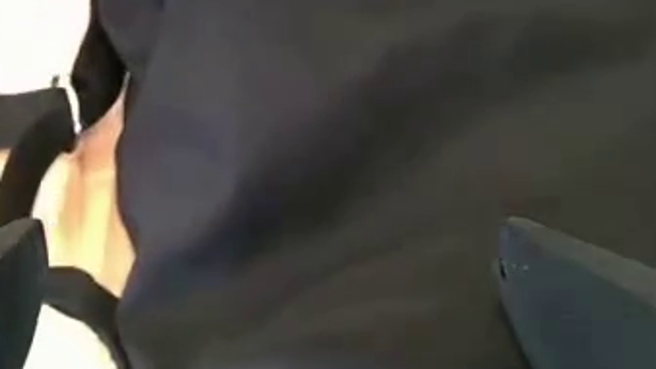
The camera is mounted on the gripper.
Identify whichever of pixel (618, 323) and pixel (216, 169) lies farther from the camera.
Pixel (216, 169) lies farther out.
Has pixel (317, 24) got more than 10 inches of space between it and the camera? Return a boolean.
False
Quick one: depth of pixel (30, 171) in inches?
Close to 9.9 inches.
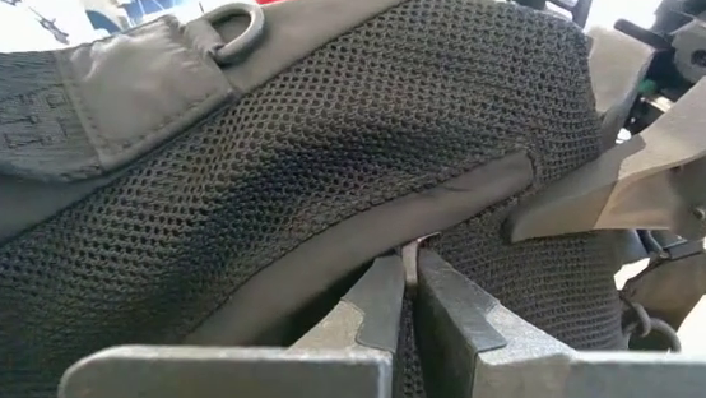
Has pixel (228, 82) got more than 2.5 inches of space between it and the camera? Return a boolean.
True
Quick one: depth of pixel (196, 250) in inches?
Close to 4.1 inches.
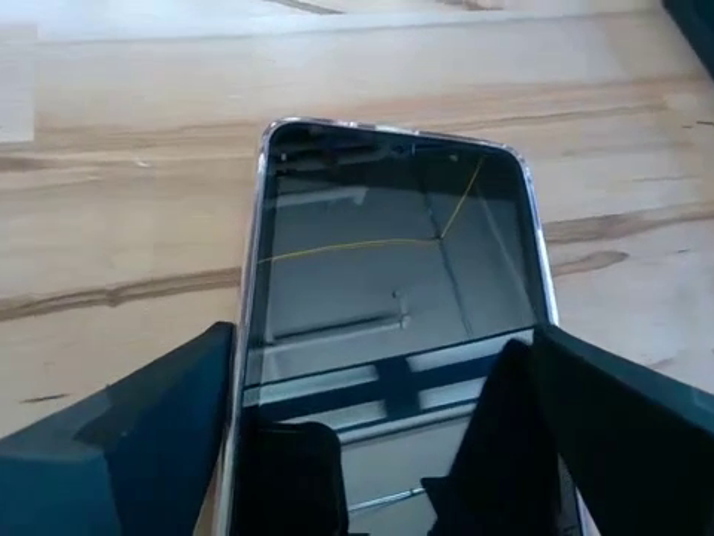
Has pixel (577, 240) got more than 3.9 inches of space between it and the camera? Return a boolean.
True
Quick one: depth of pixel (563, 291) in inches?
Close to 5.2 inches.
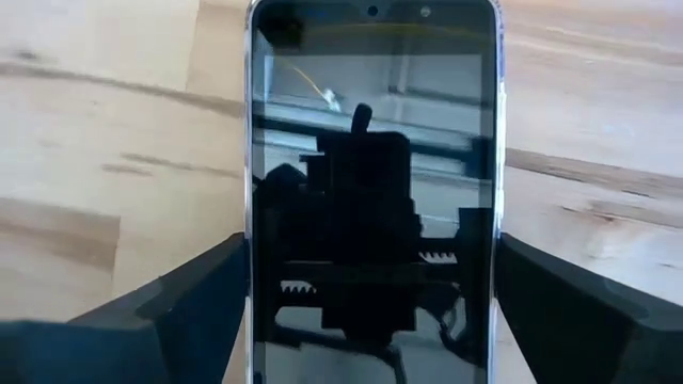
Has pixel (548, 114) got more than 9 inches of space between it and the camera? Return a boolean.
False
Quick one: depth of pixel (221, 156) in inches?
Close to 4.4 inches.
